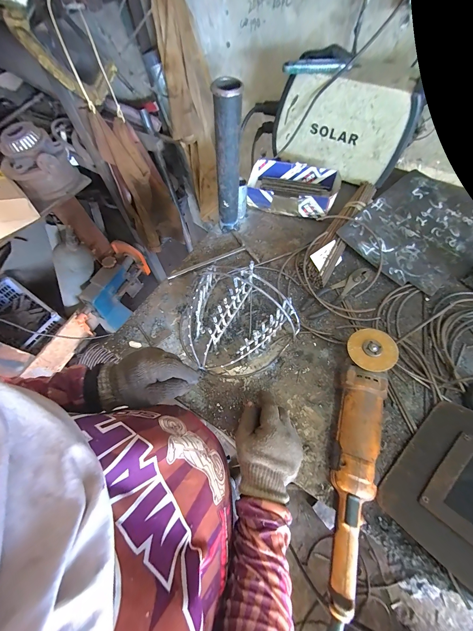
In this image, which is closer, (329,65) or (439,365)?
(439,365)

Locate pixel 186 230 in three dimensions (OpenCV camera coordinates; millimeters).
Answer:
(-272, -461, 1301)

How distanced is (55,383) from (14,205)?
30.43 inches

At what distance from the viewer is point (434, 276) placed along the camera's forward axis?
54.4cm

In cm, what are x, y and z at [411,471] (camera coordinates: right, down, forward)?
(27.4, 24.5, 37.6)

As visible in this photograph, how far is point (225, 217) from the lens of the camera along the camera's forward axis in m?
0.610

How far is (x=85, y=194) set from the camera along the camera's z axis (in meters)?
1.269

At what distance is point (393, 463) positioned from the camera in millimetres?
396

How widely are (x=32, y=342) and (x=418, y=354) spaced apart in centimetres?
154.6

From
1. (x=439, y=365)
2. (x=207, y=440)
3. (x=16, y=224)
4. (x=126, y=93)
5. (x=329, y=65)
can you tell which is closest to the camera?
(x=207, y=440)

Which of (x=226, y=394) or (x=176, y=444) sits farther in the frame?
(x=226, y=394)

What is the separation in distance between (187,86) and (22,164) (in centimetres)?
60.4

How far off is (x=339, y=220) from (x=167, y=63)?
694 mm

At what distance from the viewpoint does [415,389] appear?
455 millimetres

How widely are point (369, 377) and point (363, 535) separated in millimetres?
1068

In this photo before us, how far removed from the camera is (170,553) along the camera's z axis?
0.211 meters

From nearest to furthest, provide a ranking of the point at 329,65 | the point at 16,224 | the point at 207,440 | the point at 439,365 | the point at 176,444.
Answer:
the point at 176,444 → the point at 207,440 → the point at 439,365 → the point at 329,65 → the point at 16,224

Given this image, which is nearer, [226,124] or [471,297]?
[226,124]

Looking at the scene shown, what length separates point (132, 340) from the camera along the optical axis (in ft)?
1.620

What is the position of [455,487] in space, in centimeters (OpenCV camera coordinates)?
(31.2, 24.6, 34.2)

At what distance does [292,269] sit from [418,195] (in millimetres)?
425

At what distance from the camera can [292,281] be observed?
571 millimetres

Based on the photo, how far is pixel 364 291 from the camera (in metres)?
0.548
